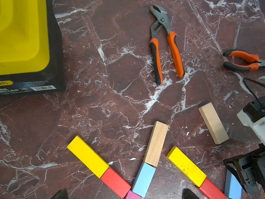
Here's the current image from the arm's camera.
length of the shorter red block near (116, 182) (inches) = 2.4
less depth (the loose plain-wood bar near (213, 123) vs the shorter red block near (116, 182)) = shorter red block
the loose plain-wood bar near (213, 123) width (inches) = 1.4
